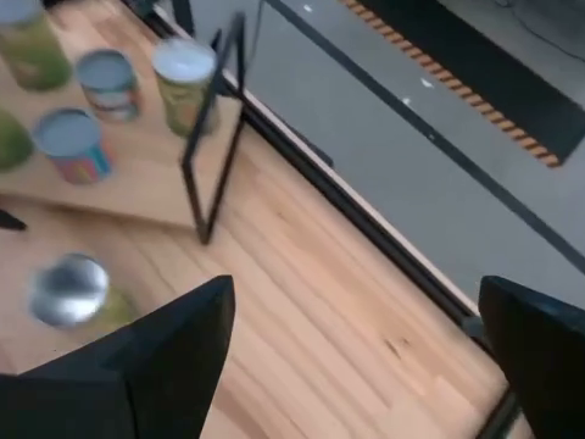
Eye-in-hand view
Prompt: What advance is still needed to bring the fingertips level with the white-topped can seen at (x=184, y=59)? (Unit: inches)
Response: 14.6

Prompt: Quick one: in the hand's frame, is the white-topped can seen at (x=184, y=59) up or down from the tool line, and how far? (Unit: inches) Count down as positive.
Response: -2.8

